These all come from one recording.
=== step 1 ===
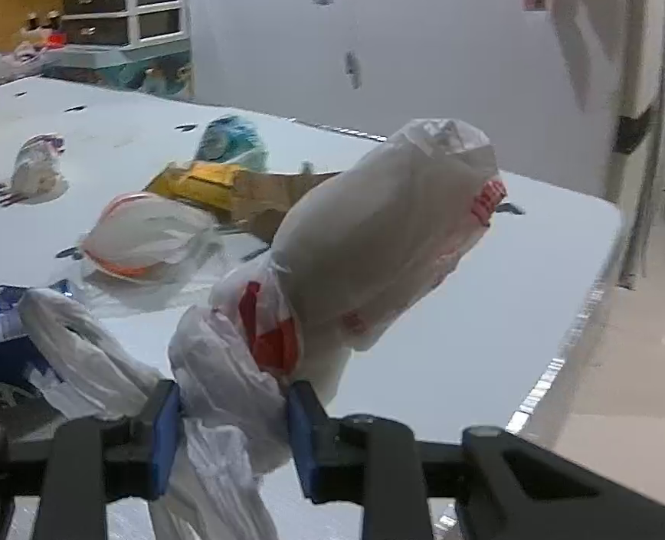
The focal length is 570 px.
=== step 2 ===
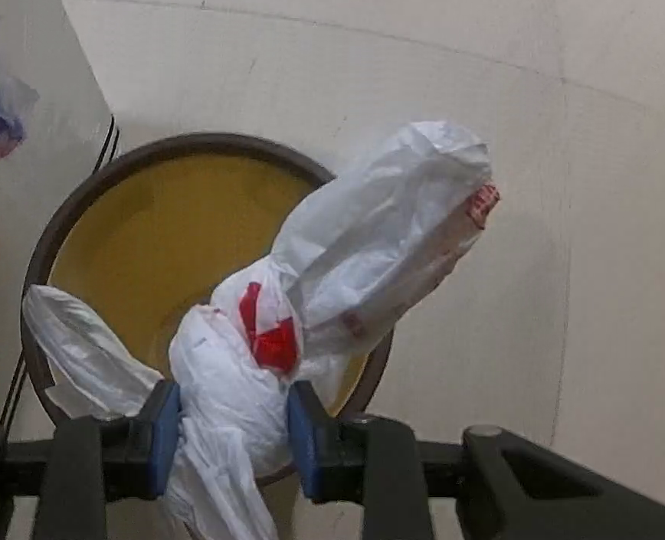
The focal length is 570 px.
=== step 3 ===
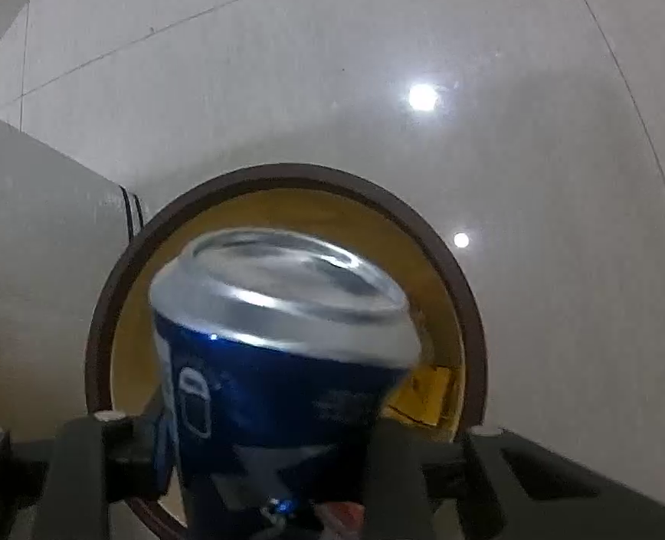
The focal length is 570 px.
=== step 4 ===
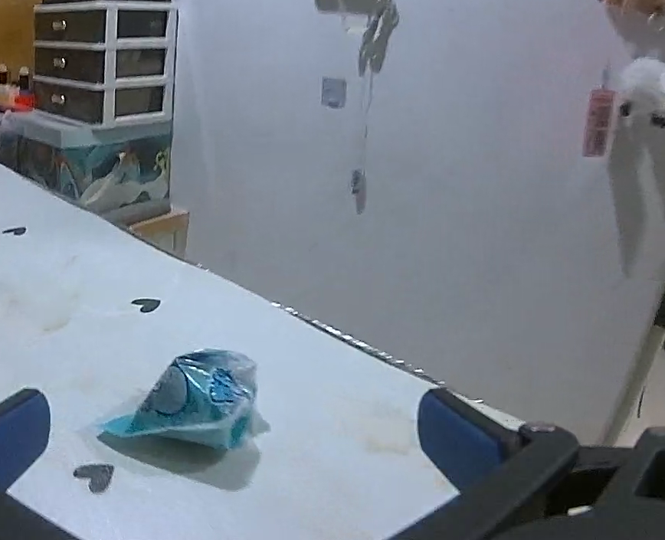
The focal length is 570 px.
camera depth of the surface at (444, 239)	39.5 inches.
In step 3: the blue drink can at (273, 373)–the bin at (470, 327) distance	9.1 inches.
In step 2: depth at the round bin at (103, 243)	16.5 inches.
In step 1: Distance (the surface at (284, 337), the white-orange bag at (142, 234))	10.7 inches.
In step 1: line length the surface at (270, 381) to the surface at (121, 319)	9.4 inches.
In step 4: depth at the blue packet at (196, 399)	13.2 inches.
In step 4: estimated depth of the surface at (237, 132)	48.3 inches.
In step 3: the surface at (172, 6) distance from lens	28.4 inches.
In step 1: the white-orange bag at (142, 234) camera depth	15.0 inches.
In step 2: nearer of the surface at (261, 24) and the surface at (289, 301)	The surface at (289, 301).
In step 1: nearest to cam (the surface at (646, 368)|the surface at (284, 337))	The surface at (284, 337).
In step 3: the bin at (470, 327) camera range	11.7 inches.
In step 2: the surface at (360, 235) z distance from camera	6.0 inches.
